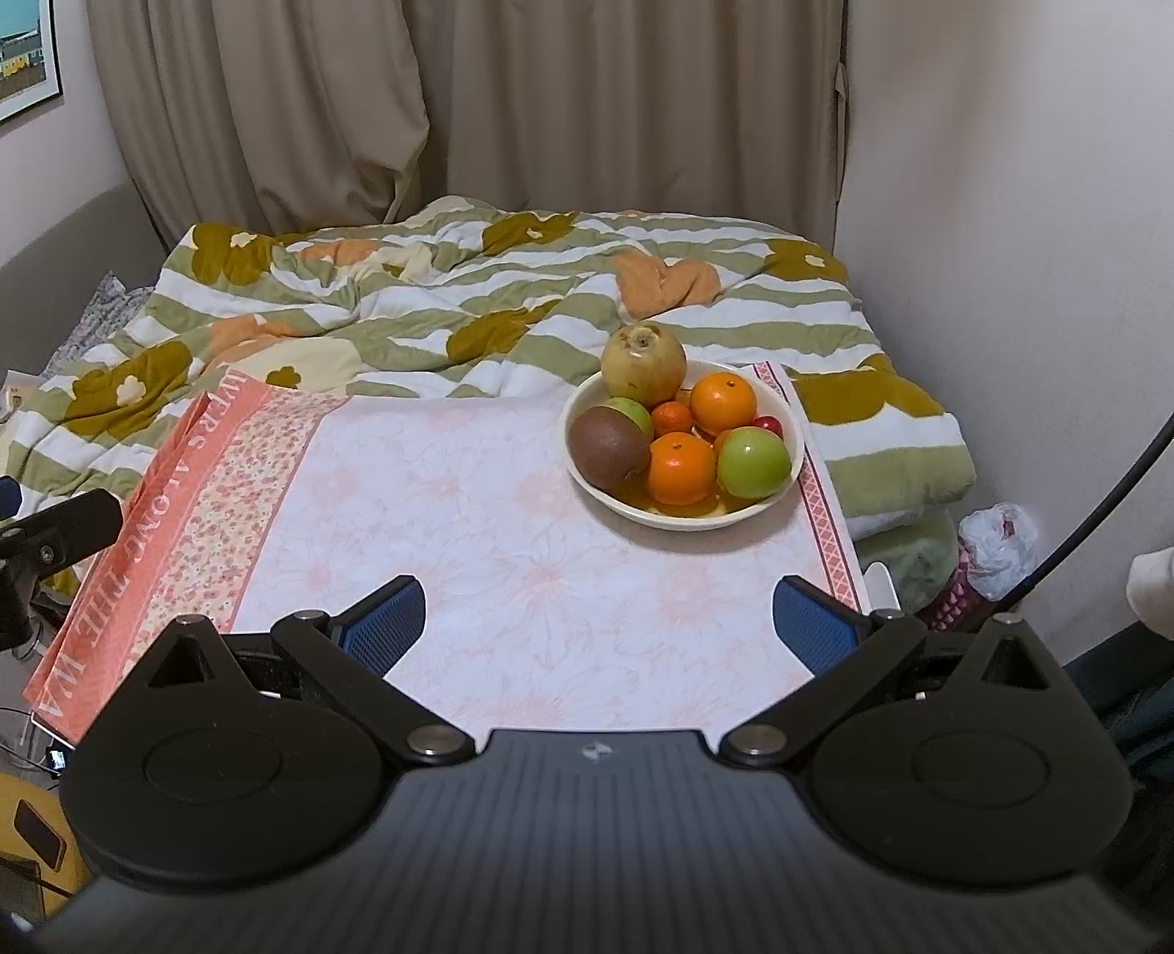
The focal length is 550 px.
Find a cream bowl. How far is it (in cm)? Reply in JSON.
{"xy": [789, 419], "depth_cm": 44.3}
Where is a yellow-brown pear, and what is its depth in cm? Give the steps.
Position in the image: (644, 364)
Edge pixels: (603, 350), (684, 376)
Apparent size = √((684 − 603)² + (376 − 350)²) = 85 px
True size ≈ 7.0 cm
Distance = focal length × true size / apparent size = 550 × 7.0 / 85 = 45.3 cm
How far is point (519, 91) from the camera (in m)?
1.22
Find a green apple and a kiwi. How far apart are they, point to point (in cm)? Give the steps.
Green apple: pixel (754, 464), depth ≈ 36.7 cm
Kiwi: pixel (607, 448), depth ≈ 38.5 cm
Difference across the image ≈ 10.1 cm
Depth difference = 38.5 − 36.7 = 1.8 cm
Distance = √(difference across the image² + depth difference²) = √(10.1² + 1.8²) = 10.3 cm
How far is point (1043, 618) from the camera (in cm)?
59.2
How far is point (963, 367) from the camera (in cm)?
83.2
